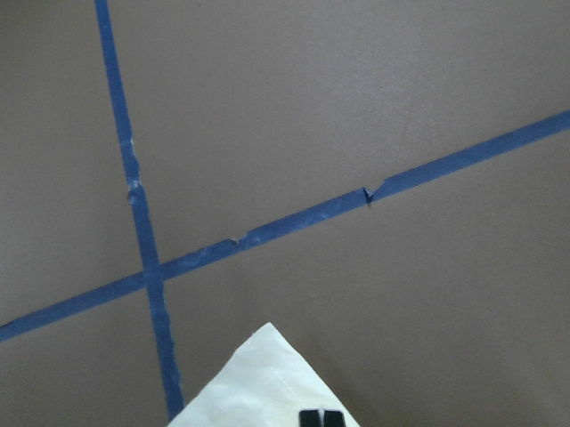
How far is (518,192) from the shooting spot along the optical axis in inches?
8.06

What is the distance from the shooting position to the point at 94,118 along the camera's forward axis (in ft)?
0.920

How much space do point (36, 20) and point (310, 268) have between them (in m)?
0.308

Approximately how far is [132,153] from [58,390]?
141mm

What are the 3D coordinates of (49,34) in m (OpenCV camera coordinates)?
(-0.186, -0.140, 0.323)

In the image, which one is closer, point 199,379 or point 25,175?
point 199,379

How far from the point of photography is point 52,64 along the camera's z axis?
0.309 meters

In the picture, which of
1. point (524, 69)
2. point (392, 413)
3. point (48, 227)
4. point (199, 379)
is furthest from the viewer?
point (48, 227)

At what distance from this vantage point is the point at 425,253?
0.665ft

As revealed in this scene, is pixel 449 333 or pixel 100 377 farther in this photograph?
pixel 100 377

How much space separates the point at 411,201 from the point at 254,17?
0.171 meters

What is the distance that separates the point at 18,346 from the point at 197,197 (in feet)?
0.425

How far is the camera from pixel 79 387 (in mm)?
214

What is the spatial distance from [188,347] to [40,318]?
0.092 metres

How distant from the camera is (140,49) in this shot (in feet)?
0.972

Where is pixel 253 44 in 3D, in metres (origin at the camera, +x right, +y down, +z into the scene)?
(-0.022, -0.112, 0.276)

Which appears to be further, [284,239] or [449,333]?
[284,239]

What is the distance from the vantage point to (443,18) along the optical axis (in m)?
0.253

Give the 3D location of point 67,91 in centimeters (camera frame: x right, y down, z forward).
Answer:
(-15.7, -8.7, 29.6)

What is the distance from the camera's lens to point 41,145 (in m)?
0.281

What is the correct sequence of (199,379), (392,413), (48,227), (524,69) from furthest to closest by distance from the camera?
(48,227)
(524,69)
(199,379)
(392,413)

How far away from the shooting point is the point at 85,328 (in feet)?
0.738

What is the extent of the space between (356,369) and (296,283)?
50mm
